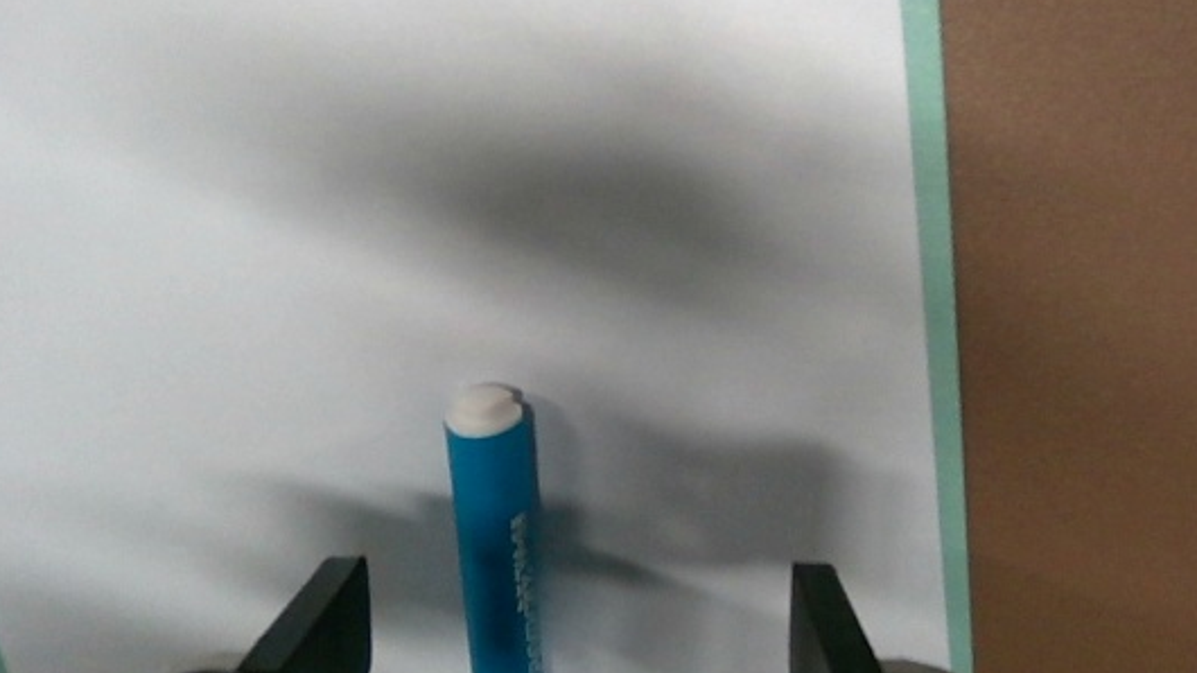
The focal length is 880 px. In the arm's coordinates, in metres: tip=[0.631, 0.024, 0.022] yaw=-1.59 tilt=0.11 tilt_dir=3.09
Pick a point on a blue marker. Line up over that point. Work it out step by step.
Blue marker: at (502, 615)
Spot straight below the gripper: (593, 530)
Error right in the image: about -0.019 m
Error up in the image: about -0.011 m
Image right, in the arm's axes = (cos(yaw), sin(yaw)) = (cos(-1.59), sin(-1.59)) = (-0.019, -1.000)
Image up, in the arm's axes = (-sin(yaw), cos(yaw)) = (1.000, -0.019)
Move = error right * image right + error up * image up = -0.019 * (-0.019, -1.000) + (-0.011) * (1.000, -0.019) = (-0.011, 0.019) m
New position = tip + move = (0.631, 0.024) + (-0.011, 0.019) = (0.620, 0.043) m
Length of the move = sqrt((-0.011)^2 + 0.019^2) = 0.022 m
Lined up before moving (within 0.02 m)? 0.022 >= 0.02, so no
